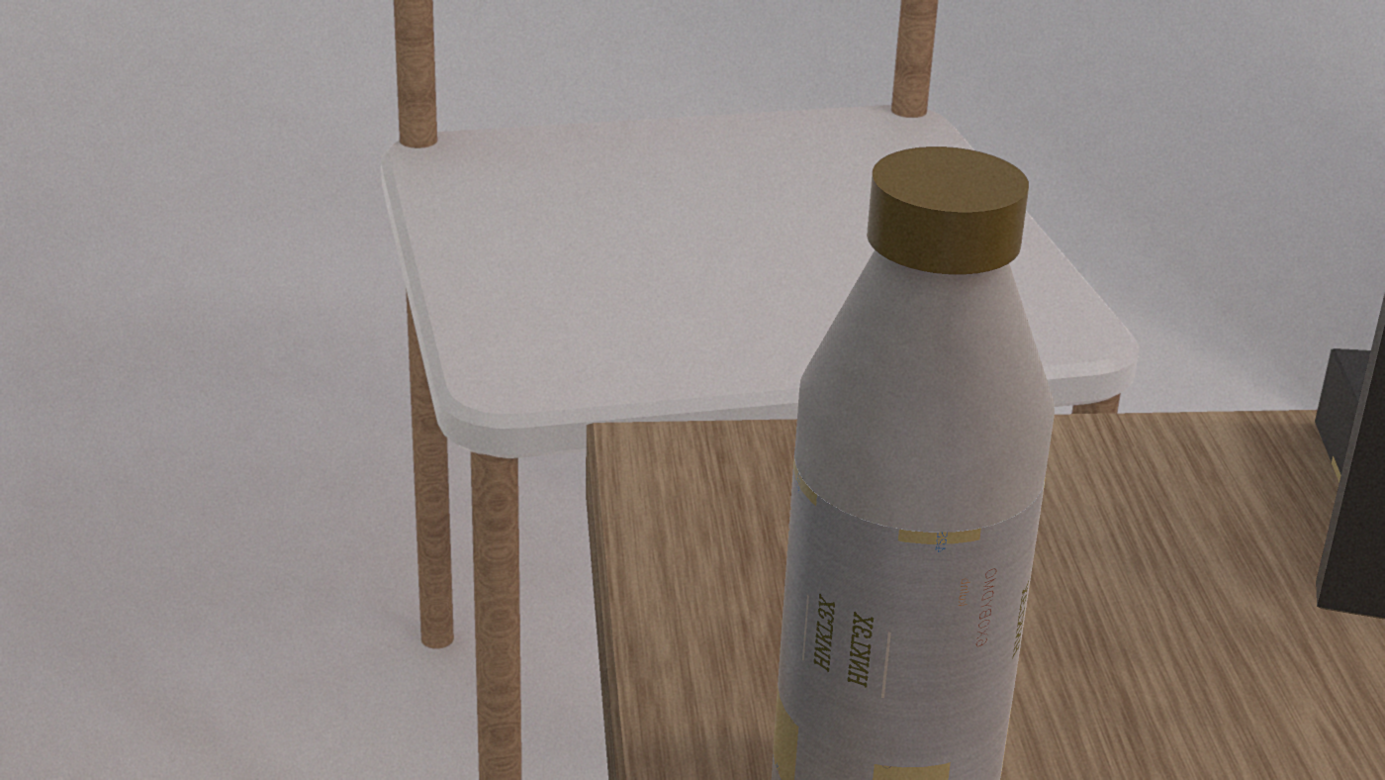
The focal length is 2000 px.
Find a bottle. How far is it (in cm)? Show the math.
Location: (916, 489)
Edge pixels: (794, 458), (1045, 477)
Size in pixels = √((1045 - 794)² + (477 - 458)²) = 252 px
Physical size ≈ 5.0 cm
Distance from the camera = focal length × physical size / size in pixels = 2000 × 5.0 / 252 = 39.7 cm
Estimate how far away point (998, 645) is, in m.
0.42
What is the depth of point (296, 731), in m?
1.60
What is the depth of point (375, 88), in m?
2.75
